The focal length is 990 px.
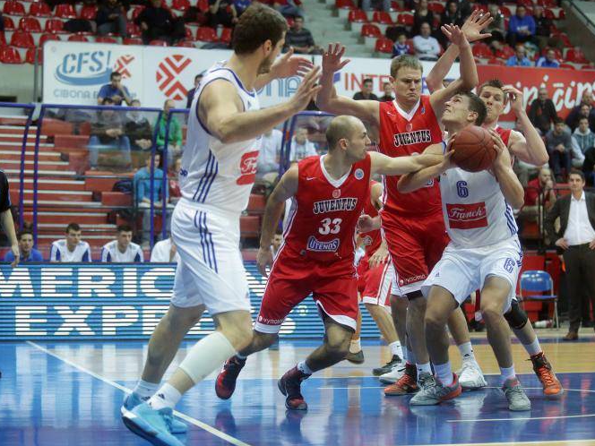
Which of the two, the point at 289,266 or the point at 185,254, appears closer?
the point at 185,254

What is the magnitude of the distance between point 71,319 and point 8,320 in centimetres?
77

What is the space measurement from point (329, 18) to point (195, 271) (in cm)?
1845

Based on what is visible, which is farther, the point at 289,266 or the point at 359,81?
the point at 359,81

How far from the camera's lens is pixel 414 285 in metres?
7.28

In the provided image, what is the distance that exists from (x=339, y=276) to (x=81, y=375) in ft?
9.57

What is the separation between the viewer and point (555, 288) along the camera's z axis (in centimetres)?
1587

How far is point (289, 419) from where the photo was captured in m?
6.11

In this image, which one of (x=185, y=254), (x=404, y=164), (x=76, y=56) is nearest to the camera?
(x=185, y=254)

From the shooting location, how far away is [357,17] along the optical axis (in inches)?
890

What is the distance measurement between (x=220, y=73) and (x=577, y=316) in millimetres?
9445

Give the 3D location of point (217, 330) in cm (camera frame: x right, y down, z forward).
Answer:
(-41, 55, 505)

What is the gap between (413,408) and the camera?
660 cm

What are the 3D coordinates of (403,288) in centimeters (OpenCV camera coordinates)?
(79, 49, 735)

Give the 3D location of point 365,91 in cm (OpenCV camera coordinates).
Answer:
(111, -216, 1630)

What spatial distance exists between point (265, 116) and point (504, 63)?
18.0m

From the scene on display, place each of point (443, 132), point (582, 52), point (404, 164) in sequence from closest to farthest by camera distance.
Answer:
point (404, 164) < point (443, 132) < point (582, 52)

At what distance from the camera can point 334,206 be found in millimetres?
6625

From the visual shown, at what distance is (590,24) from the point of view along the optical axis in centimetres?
2449

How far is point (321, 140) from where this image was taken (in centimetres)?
1340

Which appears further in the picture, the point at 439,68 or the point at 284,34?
the point at 439,68

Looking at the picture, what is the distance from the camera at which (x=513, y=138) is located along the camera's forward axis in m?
7.15

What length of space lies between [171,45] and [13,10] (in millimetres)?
3257
